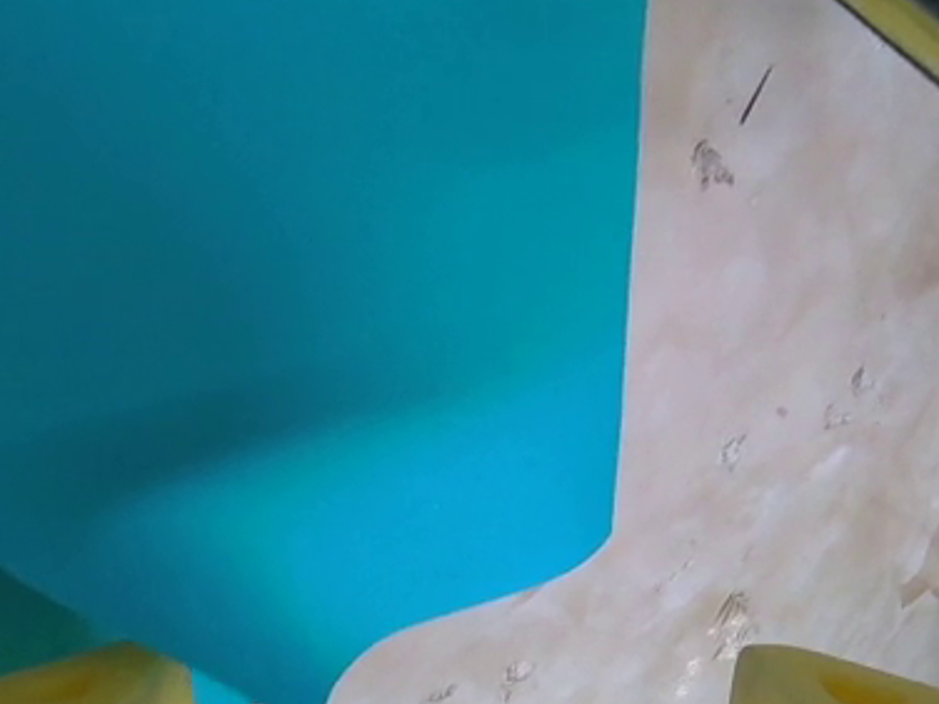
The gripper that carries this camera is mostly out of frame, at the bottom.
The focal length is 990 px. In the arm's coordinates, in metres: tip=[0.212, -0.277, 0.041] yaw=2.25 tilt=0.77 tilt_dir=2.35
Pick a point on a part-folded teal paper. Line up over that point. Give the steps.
Part-folded teal paper: at (208, 48)
Going straight down, the gripper lands at: (293, 561)
Error right in the image: about -0.005 m
Error up in the image: about 0.057 m
Image right, in the arm's axes = (cos(yaw), sin(yaw)) = (cos(2.25), sin(2.25)) = (-0.628, 0.778)
Image up, in the arm's axes = (-sin(yaw), cos(yaw)) = (-0.778, -0.628)
Move = error right * image right + error up * image up = -0.005 * (-0.628, 0.778) + 0.057 * (-0.778, -0.628) = (-0.041, -0.040) m
Target = tip + move = (0.212, -0.277) + (-0.041, -0.040) = (0.171, -0.317) m
Distance to move = sqrt((-0.041)^2 + (-0.040)^2) = 0.057 m
Lined up already (within 0.02 m)? 0.057 >= 0.02, so no
